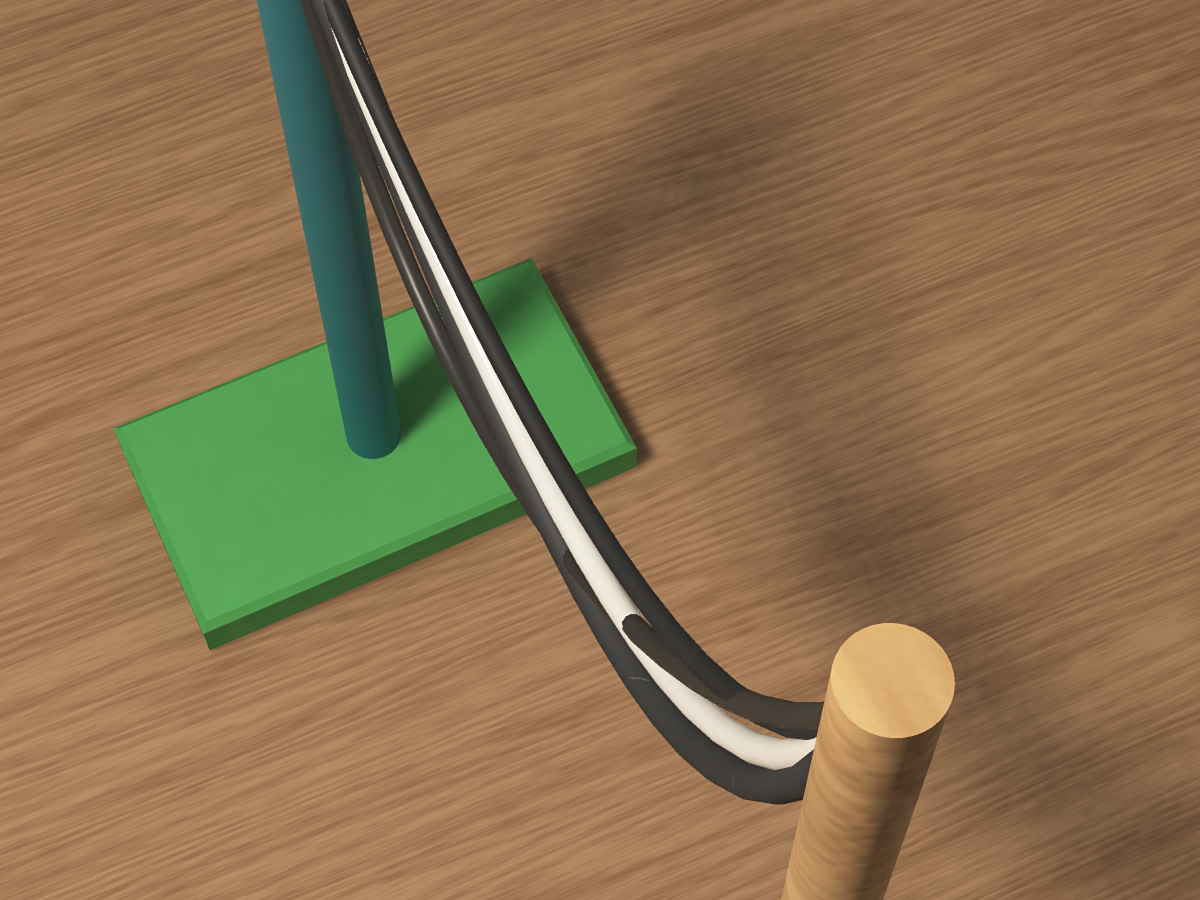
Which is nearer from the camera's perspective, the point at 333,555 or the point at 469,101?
the point at 333,555

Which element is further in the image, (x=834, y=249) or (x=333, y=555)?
(x=834, y=249)

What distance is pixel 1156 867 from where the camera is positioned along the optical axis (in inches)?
23.81

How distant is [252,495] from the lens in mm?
637

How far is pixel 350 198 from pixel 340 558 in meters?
0.13

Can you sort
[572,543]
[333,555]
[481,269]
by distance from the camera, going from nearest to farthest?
[572,543], [333,555], [481,269]

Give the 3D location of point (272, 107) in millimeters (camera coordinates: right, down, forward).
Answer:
(-98, -102, 714)

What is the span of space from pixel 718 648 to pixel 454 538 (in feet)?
0.25

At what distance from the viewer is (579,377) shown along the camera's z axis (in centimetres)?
65.4

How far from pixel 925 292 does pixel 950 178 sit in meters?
0.04

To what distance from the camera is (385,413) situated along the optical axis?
0.62 metres

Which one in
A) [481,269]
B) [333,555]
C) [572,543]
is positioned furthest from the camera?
[481,269]

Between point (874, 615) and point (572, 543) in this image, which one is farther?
point (874, 615)

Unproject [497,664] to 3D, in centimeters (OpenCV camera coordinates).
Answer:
(-2.7, 5.6, 63.1)

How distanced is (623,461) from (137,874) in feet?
0.55

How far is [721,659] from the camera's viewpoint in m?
0.63

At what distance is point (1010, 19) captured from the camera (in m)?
0.73

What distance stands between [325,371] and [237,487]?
0.04m

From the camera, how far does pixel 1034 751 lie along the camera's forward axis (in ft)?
2.03

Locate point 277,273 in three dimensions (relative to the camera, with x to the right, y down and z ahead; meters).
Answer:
(-0.093, -0.051, 0.687)

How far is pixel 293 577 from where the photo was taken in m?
0.63

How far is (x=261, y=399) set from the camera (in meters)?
0.65

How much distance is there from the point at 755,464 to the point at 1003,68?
15.5 centimetres
